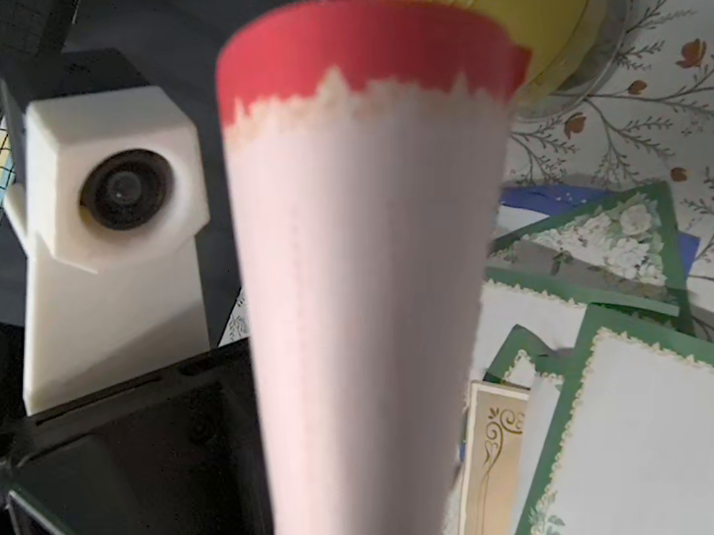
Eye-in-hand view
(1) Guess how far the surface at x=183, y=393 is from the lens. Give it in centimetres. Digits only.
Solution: 15.8
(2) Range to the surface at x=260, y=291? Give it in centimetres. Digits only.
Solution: 6.5
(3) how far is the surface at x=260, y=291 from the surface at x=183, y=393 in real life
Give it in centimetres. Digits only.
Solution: 10.2
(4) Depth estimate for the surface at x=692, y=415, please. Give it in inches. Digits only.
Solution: 11.7
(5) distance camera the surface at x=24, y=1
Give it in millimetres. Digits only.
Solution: 450
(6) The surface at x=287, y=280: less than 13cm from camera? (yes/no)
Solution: yes
